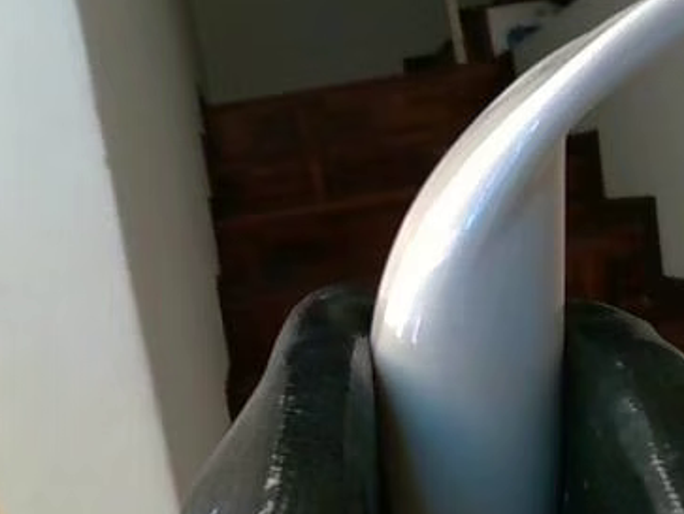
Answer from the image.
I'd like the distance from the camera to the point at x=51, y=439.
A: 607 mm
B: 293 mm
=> A
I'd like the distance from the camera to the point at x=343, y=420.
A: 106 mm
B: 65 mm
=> B
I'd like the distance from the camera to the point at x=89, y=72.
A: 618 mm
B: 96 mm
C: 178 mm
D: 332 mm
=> A
